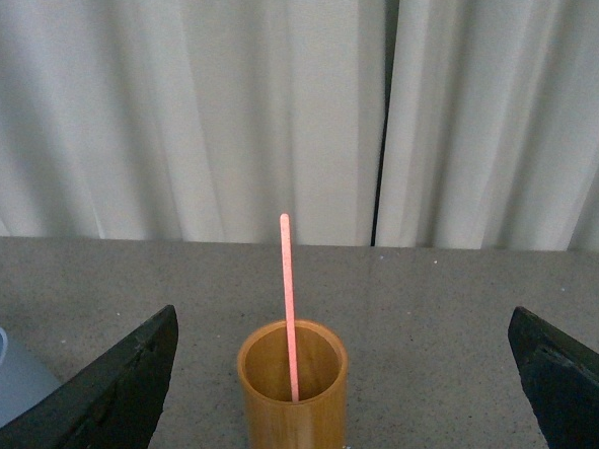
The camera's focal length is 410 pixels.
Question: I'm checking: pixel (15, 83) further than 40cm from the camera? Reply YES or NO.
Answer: YES.

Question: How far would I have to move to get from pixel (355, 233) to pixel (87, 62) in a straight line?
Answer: 44.6cm.

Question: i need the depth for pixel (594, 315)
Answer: 50.5cm.

